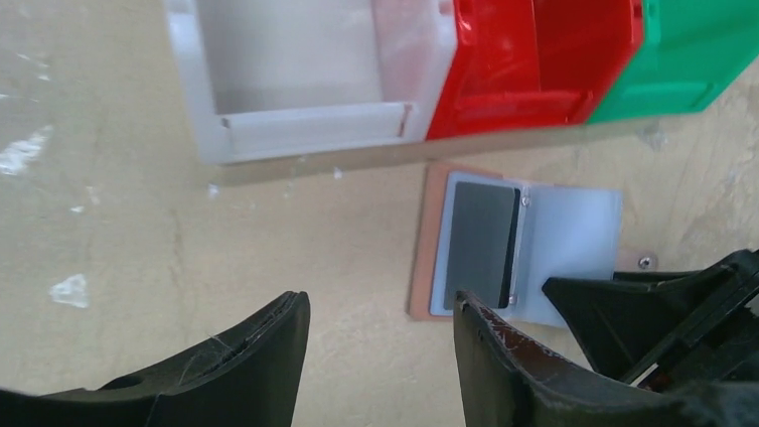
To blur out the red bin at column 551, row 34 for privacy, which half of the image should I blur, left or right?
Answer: Right
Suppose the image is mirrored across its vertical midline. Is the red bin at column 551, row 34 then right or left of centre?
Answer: Left
